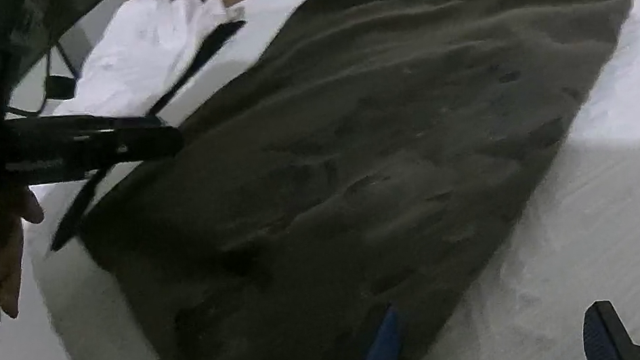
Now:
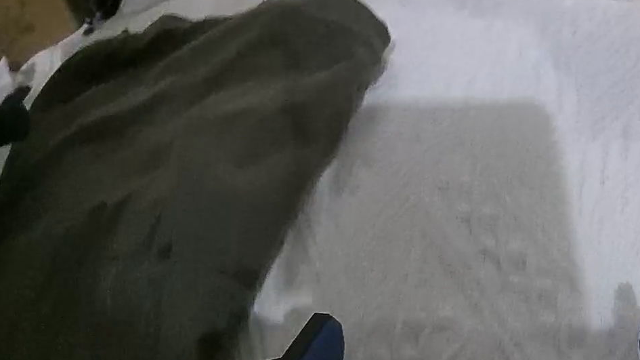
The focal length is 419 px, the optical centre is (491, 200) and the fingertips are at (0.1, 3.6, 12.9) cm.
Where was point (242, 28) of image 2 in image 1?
out of view
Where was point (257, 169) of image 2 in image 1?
[573, 45]
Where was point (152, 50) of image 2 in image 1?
out of view
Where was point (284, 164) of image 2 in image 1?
[590, 47]
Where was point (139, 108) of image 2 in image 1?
[434, 13]
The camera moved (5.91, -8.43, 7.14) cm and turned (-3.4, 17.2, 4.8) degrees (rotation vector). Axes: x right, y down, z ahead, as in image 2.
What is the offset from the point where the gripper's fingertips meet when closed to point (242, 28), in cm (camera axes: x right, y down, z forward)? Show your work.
Same point in image 1: out of view, so can't triangulate
Estimated depth ~ 17.3 cm
Right of the camera ~ -12.7 cm
Down from the camera ~ -8.8 cm
Offset = (right, down, depth) - fingertips = (-12.7, -8.8, 17.3) - (0.1, 3.6, 12.9) = (-12.8, -12.4, 4.4) cm
Would closing now pinch that exact spot? no
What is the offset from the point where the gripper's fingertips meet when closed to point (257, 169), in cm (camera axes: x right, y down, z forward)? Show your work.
Same point in image 1: (573, 45)
Lens distortion: too large to triangulate
Estimated depth ~ 13.8 cm
Right of the camera ~ -8.7 cm
Down from the camera ~ -1.1 cm
Offset = (right, down, depth) - fingertips = (-8.7, -1.1, 13.8) - (0.1, 3.6, 12.9) = (-8.8, -4.7, 0.9) cm
Would closing now pinch that exact spot? no
